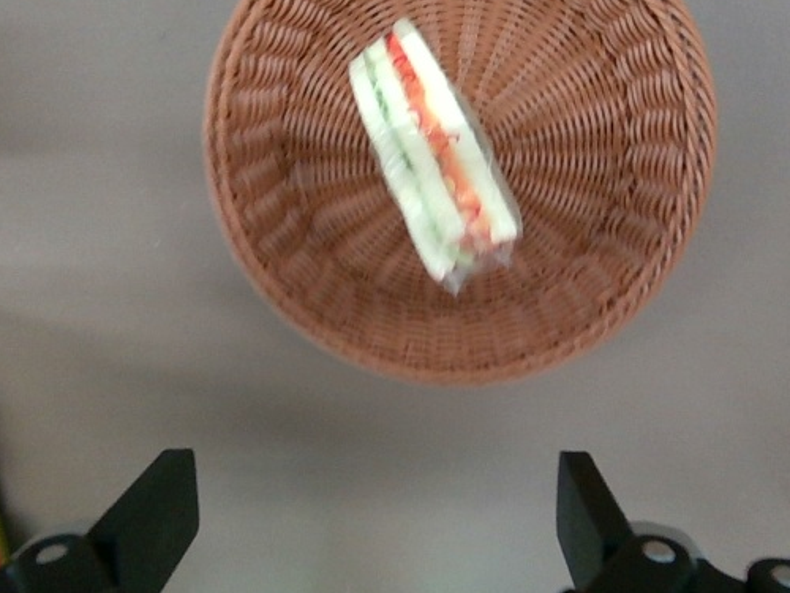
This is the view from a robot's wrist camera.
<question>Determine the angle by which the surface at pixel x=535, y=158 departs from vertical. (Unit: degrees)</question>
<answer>85°</answer>
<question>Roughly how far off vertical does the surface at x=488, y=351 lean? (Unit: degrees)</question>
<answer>35°</answer>
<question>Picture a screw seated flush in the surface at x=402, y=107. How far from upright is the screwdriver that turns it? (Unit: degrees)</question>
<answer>43°</answer>
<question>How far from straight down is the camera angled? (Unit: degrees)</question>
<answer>25°</answer>
